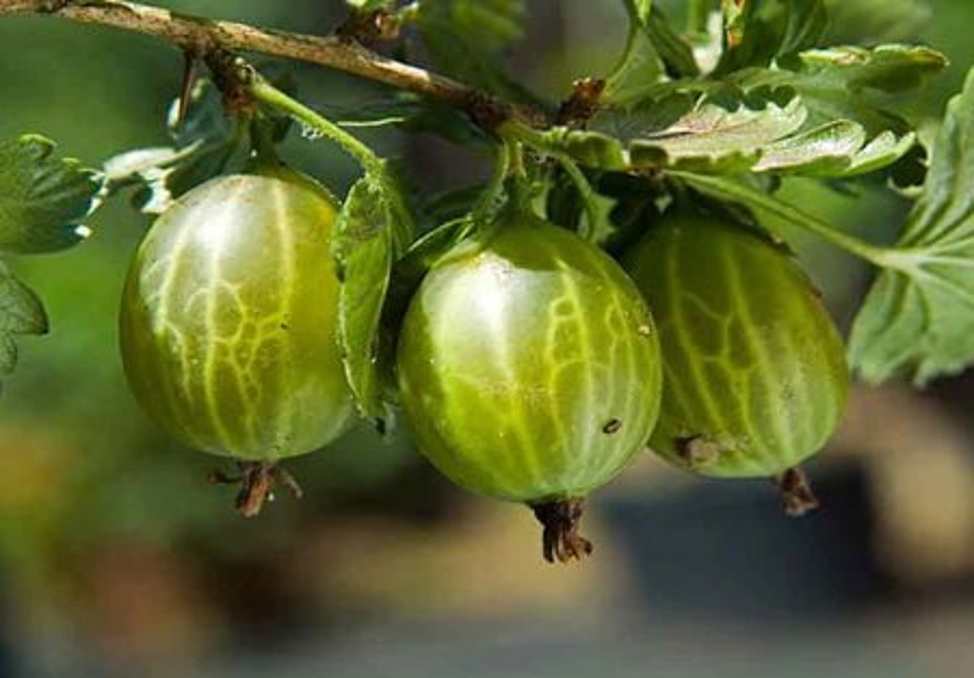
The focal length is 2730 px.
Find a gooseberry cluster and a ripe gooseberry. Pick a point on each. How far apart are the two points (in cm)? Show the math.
Gooseberry cluster: pixel (485, 347), depth ≈ 19.3 cm
Ripe gooseberry: pixel (531, 369), depth ≈ 19.3 cm
Offset across the image ≈ 0.4 cm
Depth offset = 19.3 - 19.3 = 0.0 cm
Total distance = sqrt(offset across the image^2 + depth offset^2) = sqrt(0.4^2 + 0.0^2) = 0.4 cm
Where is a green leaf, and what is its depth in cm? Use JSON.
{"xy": [728, 135], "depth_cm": 19.8}
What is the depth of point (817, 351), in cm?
21.4
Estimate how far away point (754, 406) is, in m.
0.213
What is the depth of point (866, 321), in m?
0.239
